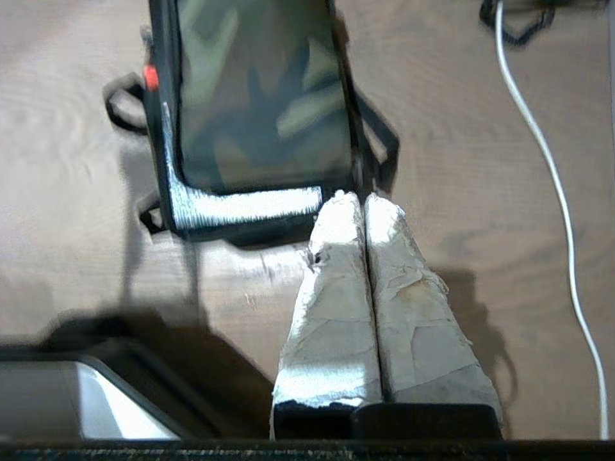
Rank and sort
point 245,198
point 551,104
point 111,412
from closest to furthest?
point 111,412 → point 245,198 → point 551,104

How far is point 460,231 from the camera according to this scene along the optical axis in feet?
1.899

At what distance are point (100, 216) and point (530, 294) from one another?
0.635 meters

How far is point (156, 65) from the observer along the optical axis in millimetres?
460

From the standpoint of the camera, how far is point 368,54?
594mm

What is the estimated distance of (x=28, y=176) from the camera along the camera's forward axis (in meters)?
0.636

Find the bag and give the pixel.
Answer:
(261, 97)

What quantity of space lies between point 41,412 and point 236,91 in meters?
0.338

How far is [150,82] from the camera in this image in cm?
48.1

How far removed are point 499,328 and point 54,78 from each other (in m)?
0.751

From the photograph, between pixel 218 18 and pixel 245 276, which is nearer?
pixel 218 18

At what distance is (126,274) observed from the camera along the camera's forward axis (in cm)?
62.1

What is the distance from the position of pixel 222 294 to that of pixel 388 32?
1.472 feet

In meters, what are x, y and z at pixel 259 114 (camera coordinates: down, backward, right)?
(-0.117, -0.424, -0.049)

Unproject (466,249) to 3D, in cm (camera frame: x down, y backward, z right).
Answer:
(2.7, -57.8, 22.6)

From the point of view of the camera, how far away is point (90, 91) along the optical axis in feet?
2.065

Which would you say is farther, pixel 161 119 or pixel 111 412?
pixel 161 119

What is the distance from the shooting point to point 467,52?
0.582m
